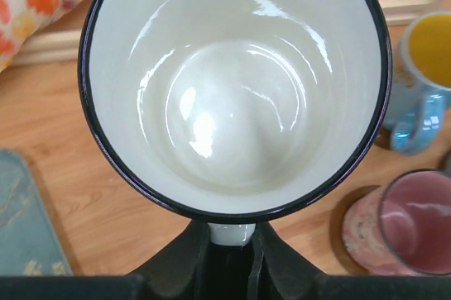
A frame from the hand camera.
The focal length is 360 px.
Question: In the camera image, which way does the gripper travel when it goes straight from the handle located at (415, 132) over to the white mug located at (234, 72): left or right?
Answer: left

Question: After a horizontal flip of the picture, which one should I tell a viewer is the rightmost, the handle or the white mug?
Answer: the white mug

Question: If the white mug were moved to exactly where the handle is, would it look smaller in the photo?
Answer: yes

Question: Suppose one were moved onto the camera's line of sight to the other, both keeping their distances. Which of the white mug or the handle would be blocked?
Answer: the handle

